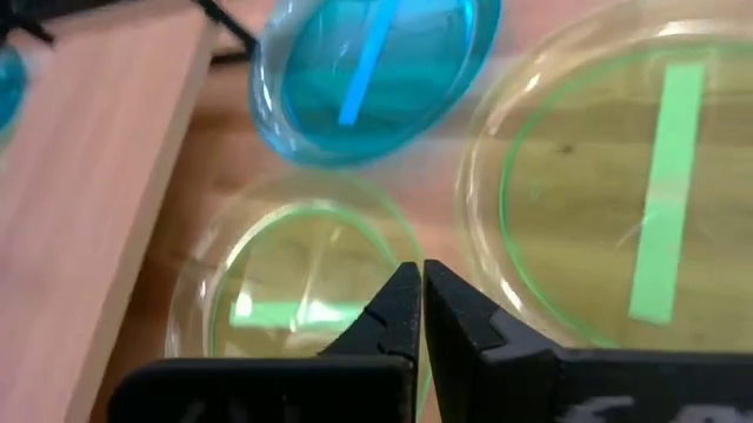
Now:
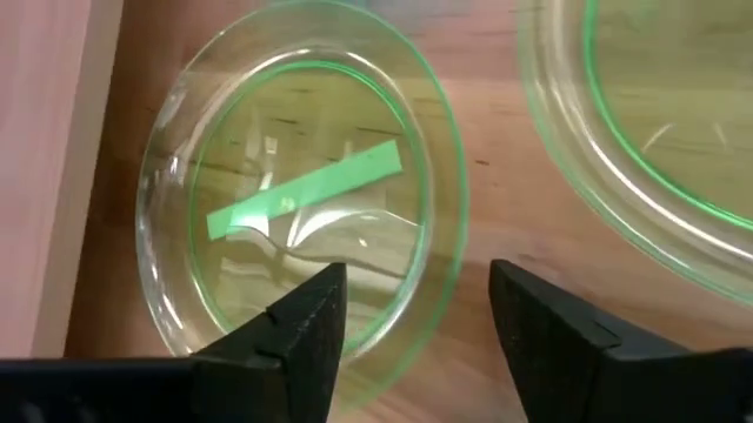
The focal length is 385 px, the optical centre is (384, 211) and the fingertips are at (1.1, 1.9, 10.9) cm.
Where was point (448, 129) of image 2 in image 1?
[411, 258]
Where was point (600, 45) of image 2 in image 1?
[507, 209]
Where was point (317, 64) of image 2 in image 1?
[318, 212]
